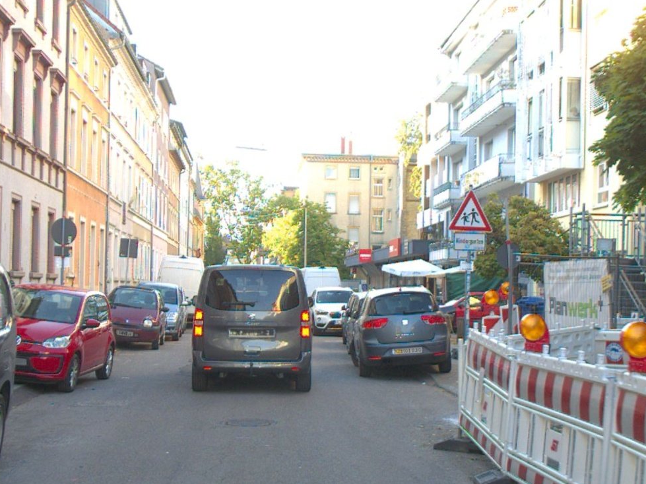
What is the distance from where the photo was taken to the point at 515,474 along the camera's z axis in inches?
337

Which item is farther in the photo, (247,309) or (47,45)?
(47,45)

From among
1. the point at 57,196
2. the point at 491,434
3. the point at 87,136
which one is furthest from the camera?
the point at 87,136

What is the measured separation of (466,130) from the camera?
49346mm

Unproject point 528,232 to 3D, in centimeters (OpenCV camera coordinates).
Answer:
(507, -22, 2646)

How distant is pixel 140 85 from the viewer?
54052mm

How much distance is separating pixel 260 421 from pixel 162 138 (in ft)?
198

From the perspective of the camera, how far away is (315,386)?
54.4ft

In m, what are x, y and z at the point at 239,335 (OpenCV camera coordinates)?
(-1.22, 1.30, 15.53)

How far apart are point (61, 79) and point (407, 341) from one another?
17041 millimetres

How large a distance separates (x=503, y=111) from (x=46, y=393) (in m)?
30.7

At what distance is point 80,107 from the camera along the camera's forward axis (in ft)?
121

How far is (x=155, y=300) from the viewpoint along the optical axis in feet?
90.7

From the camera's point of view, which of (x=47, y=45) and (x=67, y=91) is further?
(x=67, y=91)

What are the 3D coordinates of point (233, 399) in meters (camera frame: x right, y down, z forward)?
(-1.28, 2.15, 15.21)

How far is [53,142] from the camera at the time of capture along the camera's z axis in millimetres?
32461

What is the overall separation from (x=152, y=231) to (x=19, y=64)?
3695 centimetres

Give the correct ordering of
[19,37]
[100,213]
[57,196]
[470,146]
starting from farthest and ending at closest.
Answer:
[470,146] → [100,213] → [57,196] → [19,37]

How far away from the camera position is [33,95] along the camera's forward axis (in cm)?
2893

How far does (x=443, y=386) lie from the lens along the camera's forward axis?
1845 cm

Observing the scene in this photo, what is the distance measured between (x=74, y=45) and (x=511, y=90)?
17198 mm

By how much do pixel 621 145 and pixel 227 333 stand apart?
21.0 feet
